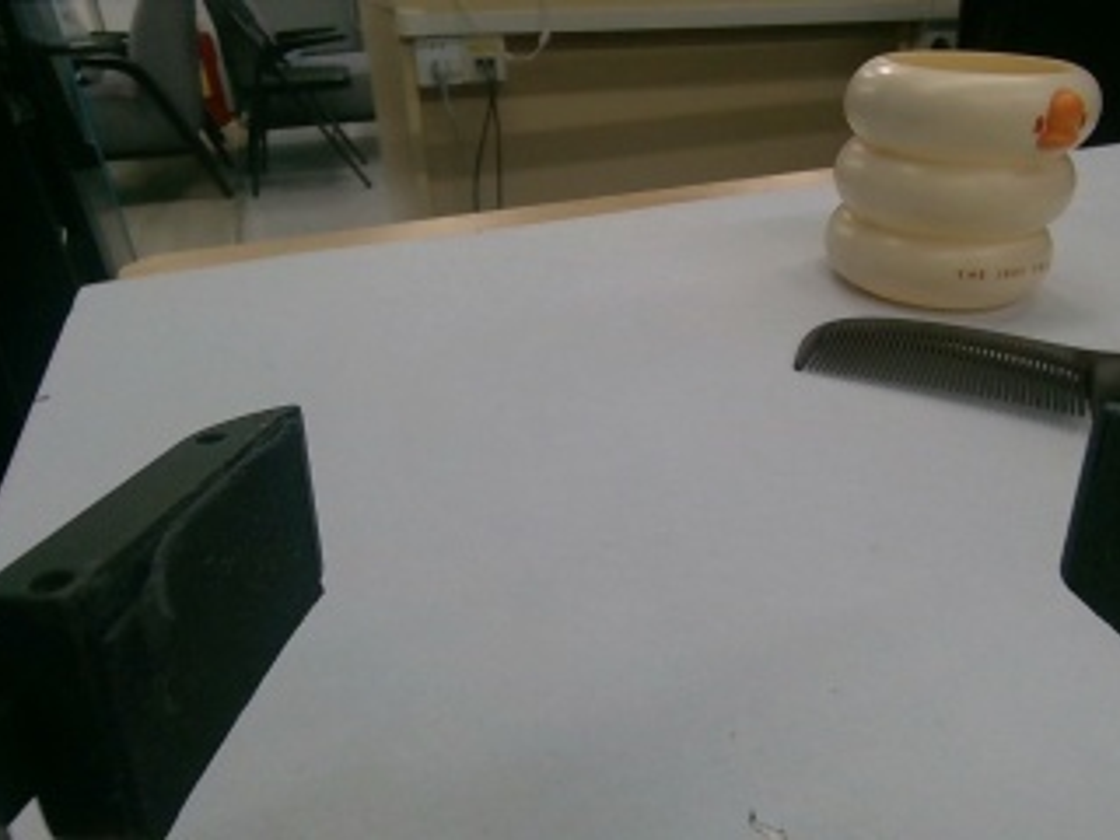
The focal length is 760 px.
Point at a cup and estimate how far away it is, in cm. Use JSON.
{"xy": [967, 117], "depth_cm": 29.9}
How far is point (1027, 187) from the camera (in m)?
0.311
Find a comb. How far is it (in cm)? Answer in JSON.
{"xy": [915, 355], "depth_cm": 29.6}
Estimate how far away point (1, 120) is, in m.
1.100
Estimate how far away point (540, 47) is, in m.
1.511
